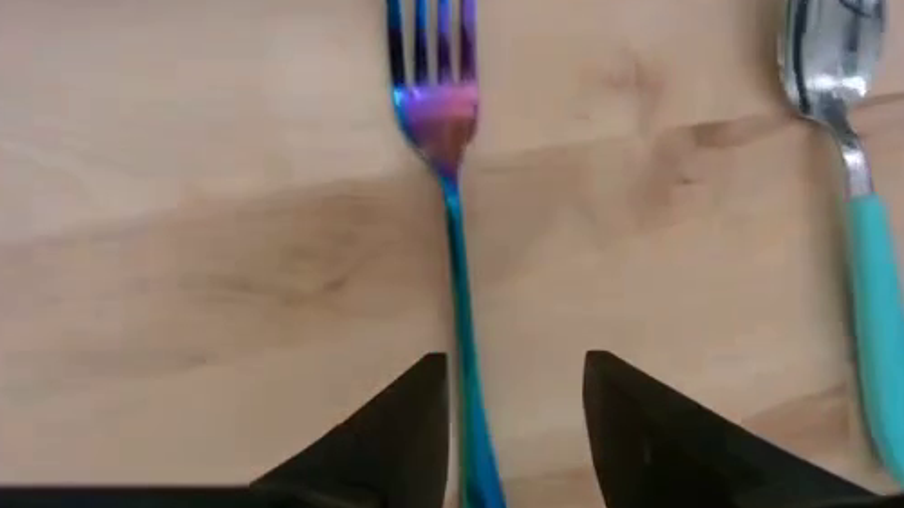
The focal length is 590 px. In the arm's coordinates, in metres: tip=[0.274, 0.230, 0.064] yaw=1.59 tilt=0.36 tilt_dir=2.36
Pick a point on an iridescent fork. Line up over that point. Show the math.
Iridescent fork: pixel (436, 100)
Where the gripper would land: (444, 318)
Gap right in the image ≈ -0.003 m
Gap up in the image ≈ 0.063 m
Image right, in the arm's axes = (cos(yaw), sin(yaw)) = (cos(1.59), sin(1.59)) = (-0.019, 1.000)
Image up, in the arm's axes = (-sin(yaw), cos(yaw)) = (-1.000, -0.019)
Move = gap right * image right + gap up * image up = -0.003 * (-0.019, 1.000) + 0.063 * (-1.000, -0.019) = (-0.063, -0.004) m
New position = tip + move = (0.274, 0.230) + (-0.063, -0.004) = (0.211, 0.226) m
Length of the move = sqrt((-0.063)^2 + (-0.004)^2) = 0.063 m
Lined up before moving (within 0.02 m)? 0.063 >= 0.02, so no
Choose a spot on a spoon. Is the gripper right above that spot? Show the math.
Spoon: pixel (834, 17)
Where the gripper would land: (444, 318)
Gap right in the image ≈ 0.112 m
Gap up in the image ≈ 0.088 m
Image right, in the arm's axes = (cos(yaw), sin(yaw)) = (cos(1.59), sin(1.59)) = (-0.019, 1.000)
Image up, in the arm's axes = (-sin(yaw), cos(yaw)) = (-1.000, -0.019)
Move = gap right * image right + gap up * image up = 0.112 * (-0.019, 1.000) + 0.088 * (-1.000, -0.019) = (-0.090, 0.110) m
New position = tip + move = (0.274, 0.230) + (-0.090, 0.110) = (0.184, 0.340) m
Length of the move = sqrt((-0.090)^2 + 0.110^2) = 0.142 m
Lined up (within 0.02 m)? 0.142 >= 0.02, so no
